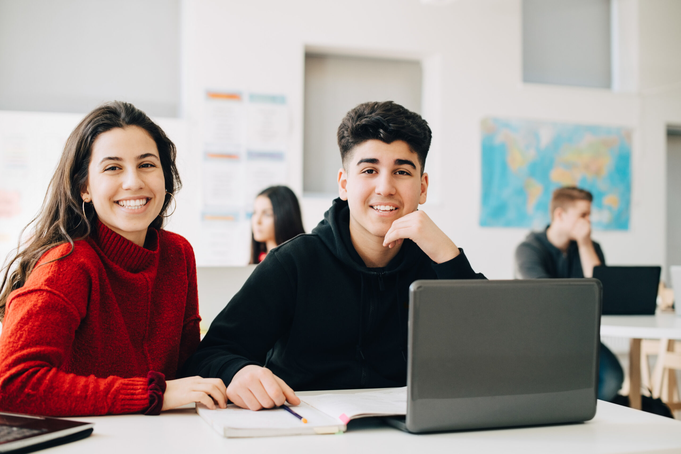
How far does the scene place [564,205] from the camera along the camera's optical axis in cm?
314

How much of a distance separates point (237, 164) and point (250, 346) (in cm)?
297

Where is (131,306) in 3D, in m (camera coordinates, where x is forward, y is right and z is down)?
(1.16, -0.42, 0.16)

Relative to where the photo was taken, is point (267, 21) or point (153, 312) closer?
point (153, 312)

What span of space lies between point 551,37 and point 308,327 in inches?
176

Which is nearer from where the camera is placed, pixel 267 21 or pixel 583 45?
pixel 267 21

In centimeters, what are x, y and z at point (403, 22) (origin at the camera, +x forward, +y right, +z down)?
(437, 47, -154)

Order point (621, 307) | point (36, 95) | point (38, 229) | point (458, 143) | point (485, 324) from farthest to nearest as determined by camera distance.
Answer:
point (458, 143)
point (36, 95)
point (621, 307)
point (38, 229)
point (485, 324)

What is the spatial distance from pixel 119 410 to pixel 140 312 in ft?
1.09

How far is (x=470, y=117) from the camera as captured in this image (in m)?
4.52

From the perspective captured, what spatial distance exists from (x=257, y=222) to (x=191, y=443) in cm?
254

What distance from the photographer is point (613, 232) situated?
4.90 meters

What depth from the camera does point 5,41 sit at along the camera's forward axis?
3.76 m

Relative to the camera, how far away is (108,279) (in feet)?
3.72

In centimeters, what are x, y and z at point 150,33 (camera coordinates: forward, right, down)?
(403, -132, -135)

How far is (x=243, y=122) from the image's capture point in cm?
405

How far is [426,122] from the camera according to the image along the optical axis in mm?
1366

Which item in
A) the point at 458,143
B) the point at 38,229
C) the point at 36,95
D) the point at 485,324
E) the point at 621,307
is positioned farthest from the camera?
the point at 458,143

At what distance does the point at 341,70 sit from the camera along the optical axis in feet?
14.5

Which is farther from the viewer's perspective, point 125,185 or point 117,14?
point 117,14

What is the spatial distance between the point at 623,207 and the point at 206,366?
471 centimetres

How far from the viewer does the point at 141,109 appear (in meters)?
4.18

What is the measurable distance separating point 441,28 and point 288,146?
1.53 metres
